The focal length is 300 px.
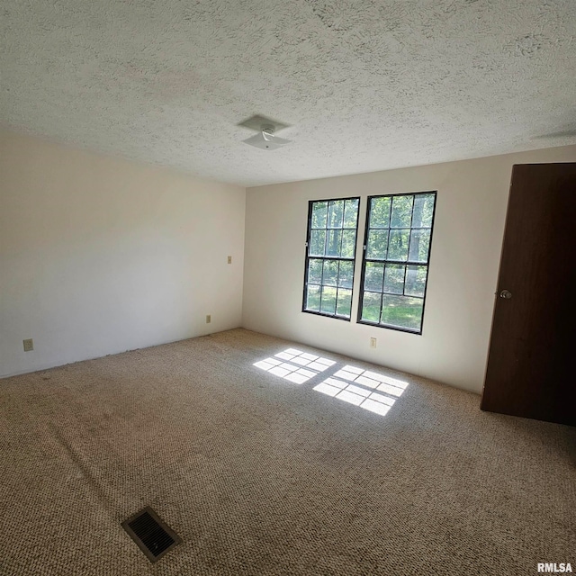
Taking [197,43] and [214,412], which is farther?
[214,412]

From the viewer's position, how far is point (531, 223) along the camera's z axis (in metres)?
2.39

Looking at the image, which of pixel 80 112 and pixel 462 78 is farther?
pixel 80 112

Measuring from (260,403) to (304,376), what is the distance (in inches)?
28.3

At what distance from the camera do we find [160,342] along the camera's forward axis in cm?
397

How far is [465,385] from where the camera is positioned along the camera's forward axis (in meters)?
3.02

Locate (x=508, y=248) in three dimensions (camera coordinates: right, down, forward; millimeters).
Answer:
(1831, -326, 2473)

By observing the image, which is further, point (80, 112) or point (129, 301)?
point (129, 301)

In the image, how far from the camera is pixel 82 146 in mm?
2914

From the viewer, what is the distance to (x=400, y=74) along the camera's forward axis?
1534 millimetres

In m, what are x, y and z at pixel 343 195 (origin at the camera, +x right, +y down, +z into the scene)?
(0.69, -1.15, 3.71)

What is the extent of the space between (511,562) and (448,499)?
350mm

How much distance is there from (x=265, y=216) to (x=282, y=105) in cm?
258

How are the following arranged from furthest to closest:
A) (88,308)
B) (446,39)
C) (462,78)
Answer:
(88,308)
(462,78)
(446,39)

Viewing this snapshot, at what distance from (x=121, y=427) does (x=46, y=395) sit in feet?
3.06

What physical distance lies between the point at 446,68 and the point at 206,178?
3295 mm

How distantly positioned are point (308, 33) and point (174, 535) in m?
2.32

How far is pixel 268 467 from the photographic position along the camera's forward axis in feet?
6.04

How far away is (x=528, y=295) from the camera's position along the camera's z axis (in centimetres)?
245

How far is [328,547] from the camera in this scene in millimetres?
1362

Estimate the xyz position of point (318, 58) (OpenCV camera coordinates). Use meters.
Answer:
(0.14, -1.10, 1.43)

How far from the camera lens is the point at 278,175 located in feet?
12.6

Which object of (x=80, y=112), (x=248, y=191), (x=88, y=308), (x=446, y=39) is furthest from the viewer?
(x=248, y=191)
